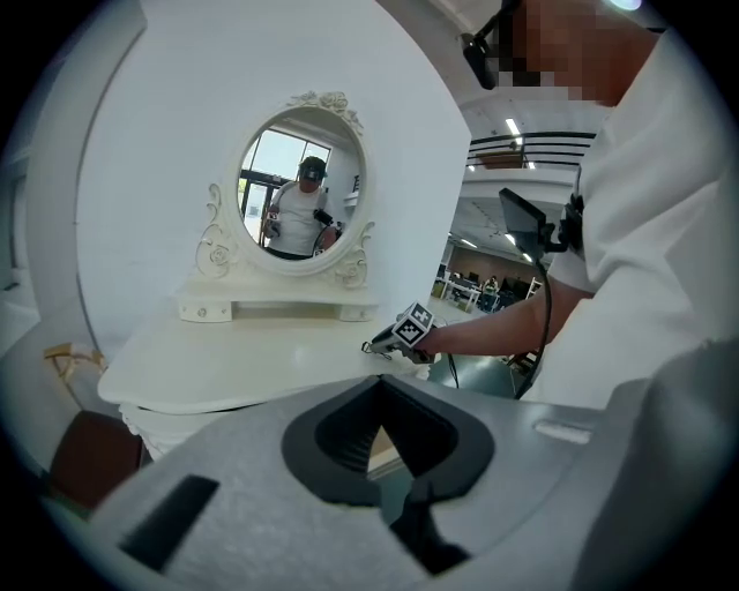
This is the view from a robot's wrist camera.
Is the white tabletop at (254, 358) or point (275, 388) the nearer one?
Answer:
Point (275, 388).
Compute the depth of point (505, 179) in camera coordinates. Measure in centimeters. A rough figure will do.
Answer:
211 cm.
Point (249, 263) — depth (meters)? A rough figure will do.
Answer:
0.53 m.
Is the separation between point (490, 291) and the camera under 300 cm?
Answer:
No.
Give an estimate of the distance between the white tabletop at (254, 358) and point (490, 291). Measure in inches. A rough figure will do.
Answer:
219 in.
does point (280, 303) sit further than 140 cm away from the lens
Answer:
No.
